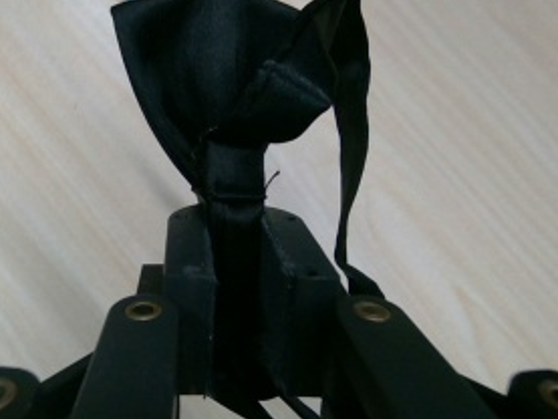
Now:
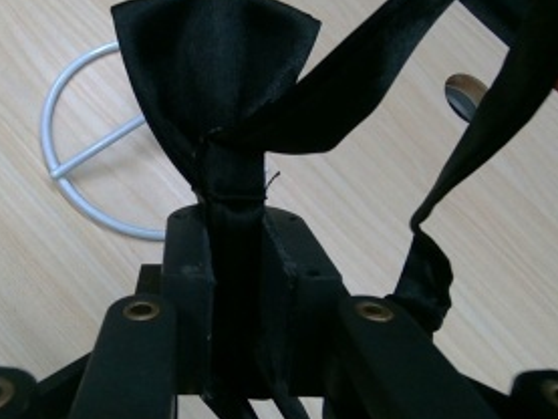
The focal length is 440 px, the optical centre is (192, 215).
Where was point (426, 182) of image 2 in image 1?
[505, 18]
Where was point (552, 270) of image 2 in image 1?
out of view
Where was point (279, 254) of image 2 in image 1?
on the gripper
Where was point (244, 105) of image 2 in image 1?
moved
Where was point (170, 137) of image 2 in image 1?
on the gripper
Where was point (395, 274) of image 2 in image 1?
[466, 108]
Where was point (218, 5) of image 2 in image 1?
moved
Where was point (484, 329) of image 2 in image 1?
out of view
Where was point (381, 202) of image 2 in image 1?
[455, 35]
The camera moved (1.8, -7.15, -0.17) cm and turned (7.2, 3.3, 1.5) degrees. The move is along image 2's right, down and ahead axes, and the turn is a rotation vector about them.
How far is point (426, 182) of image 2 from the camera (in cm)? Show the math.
Same point in image 1: (505, 18)
Lens distortion: small
Without the rotation = (505, 18) rotated by (-7.2, -3.3, -1.5) degrees = (451, 80)
Disparity in y = 80 - 182 = -102 px
Pixels from centre = 80 - 215 = -135 px
Depth = (focal length × move down - pixels from centre × move ahead) / disparity = (440 × (-7.15) - (-135) × (-0.17)) / (-102) = (-3146 - 22.95) / (-102) = -3168.95 / (-102) = 31.1 cm
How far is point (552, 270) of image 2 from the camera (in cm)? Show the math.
Same point in image 1: out of view, so can't triangulate
Depth ≈ 30.4 cm
